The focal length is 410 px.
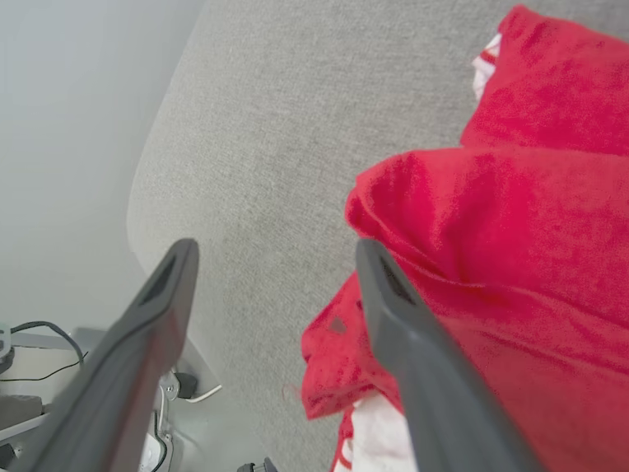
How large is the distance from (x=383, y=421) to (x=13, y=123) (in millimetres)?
766

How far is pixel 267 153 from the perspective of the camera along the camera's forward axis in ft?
0.892

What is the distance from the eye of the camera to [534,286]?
0.122 m

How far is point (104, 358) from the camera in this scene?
69 millimetres

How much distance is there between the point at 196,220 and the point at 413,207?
8.97 inches

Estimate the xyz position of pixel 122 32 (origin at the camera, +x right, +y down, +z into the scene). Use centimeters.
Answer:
(-29.9, -31.8, 58.7)

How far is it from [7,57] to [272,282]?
24.74 inches

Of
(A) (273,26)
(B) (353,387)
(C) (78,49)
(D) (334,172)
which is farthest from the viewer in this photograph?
(C) (78,49)

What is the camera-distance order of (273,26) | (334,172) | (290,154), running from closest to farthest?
(334,172) < (290,154) < (273,26)

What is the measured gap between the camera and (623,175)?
4.30 inches

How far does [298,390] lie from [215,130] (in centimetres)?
22.5

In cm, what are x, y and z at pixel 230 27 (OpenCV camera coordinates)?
(-8.1, -20.1, 37.5)

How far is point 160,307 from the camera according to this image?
81 millimetres

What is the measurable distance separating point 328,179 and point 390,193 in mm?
86

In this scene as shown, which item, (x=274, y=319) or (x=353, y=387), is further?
(x=274, y=319)

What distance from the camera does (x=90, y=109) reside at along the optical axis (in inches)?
25.09

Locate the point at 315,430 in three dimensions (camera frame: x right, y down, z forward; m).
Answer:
(0.000, 0.098, 0.205)

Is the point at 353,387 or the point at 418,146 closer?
the point at 353,387

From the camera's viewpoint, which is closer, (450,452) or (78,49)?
(450,452)

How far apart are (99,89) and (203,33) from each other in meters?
0.301

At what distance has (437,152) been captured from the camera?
5.51 inches

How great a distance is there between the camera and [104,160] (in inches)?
26.59

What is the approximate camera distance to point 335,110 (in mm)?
233
